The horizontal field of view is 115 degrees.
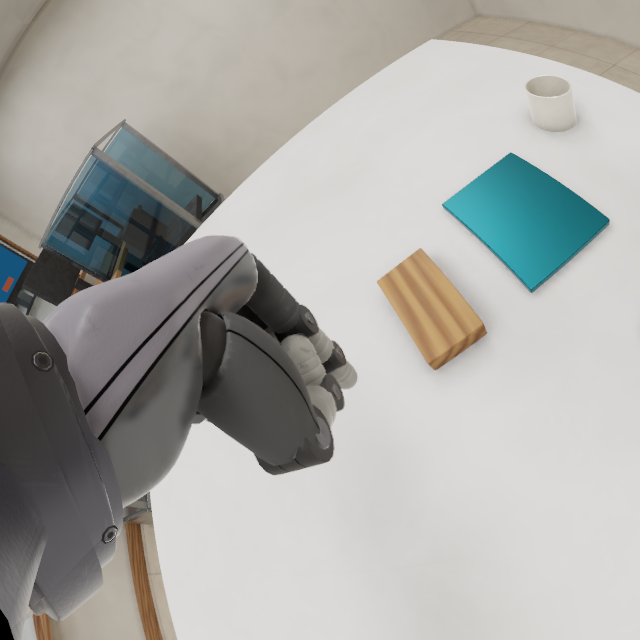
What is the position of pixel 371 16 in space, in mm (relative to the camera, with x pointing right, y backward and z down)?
(496, -2069, -2921)

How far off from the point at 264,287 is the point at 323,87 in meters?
3.33

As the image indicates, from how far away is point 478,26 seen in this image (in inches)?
79.52

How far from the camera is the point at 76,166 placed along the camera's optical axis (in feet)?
7.45

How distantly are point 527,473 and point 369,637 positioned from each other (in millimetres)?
243

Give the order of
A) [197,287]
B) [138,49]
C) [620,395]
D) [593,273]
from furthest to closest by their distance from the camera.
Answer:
[138,49], [593,273], [620,395], [197,287]

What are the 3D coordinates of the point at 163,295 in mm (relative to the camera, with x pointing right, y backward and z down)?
(-35, -65, -5)

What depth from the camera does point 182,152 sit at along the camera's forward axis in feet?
8.65

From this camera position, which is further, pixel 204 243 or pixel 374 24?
pixel 374 24

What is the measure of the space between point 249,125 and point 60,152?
1.95 metres

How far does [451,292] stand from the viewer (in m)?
0.32

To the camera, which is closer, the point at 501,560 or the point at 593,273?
the point at 501,560

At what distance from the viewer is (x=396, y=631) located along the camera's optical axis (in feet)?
0.69

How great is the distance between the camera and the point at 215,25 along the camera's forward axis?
1.83 metres

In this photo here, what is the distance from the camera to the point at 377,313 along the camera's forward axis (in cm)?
40.1

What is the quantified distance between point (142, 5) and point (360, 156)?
2.94m

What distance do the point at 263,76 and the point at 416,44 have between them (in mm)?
1649

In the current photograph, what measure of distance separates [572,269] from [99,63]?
342.3 cm

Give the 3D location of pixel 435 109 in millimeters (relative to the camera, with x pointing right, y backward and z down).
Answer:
(225, -502, -410)

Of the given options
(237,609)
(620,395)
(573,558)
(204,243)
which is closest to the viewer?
(204,243)

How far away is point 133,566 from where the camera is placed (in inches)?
62.97

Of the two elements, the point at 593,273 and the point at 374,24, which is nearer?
the point at 593,273

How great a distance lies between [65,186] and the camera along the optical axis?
7.708 ft
